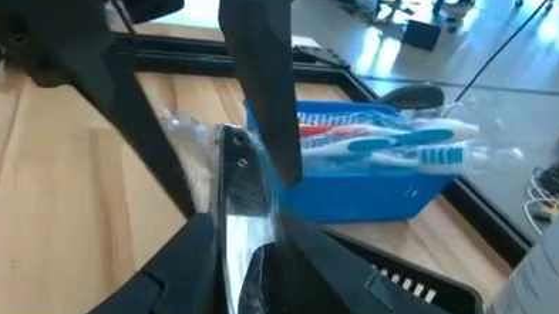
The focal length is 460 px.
What's the distance from my viewpoint to the razor @ 239,202?
=> approx. 11 centimeters
What's the camera depth reading for the point at 347,43?
=> approx. 347 centimeters
So how far away from us is the point at 424,159 in this picture?
=> approx. 36 centimeters
Would you say the point at 536,183 or the point at 326,13 is farther from the camera?
=> the point at 326,13
What's the depth of the point at 451,199 in this frame?
=> approx. 45 centimeters
From the camera's point of view, is the point at 551,132 or the point at 544,247 farther away?
=> the point at 551,132
Tell me how far it is between the point at 536,183 and the razor @ 239,202.
=> approx. 267 centimeters
